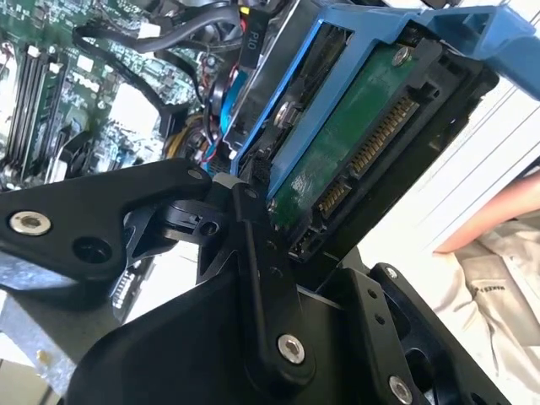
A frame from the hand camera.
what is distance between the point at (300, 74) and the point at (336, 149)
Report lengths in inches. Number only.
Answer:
2.9
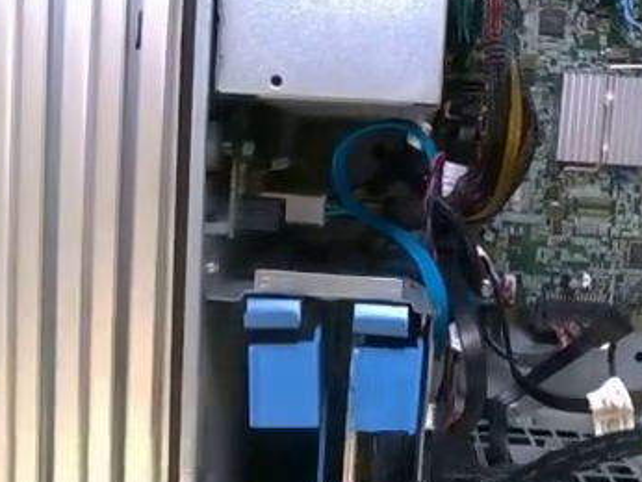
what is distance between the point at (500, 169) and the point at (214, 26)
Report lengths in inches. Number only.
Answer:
5.0
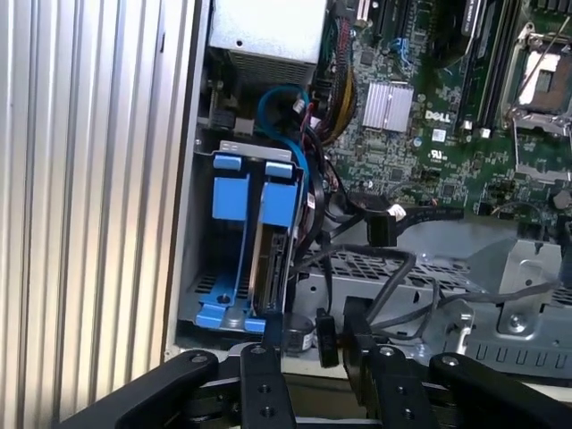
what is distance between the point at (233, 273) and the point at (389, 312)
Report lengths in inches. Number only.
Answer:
5.6
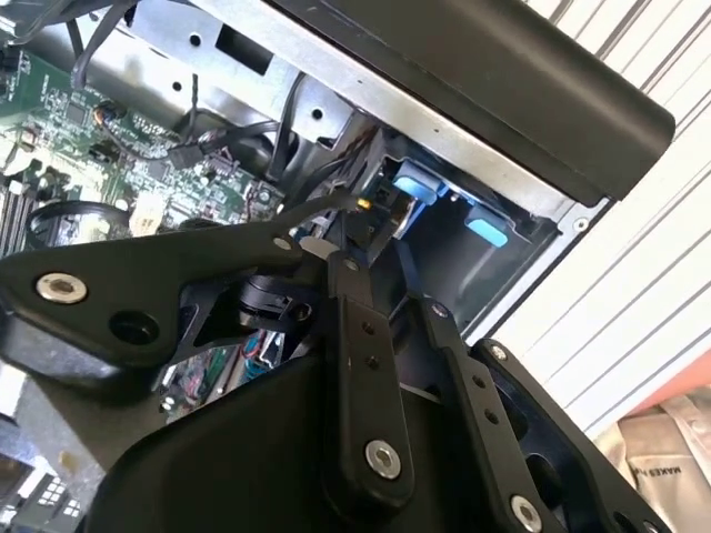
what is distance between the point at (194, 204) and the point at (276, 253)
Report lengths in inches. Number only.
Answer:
9.1
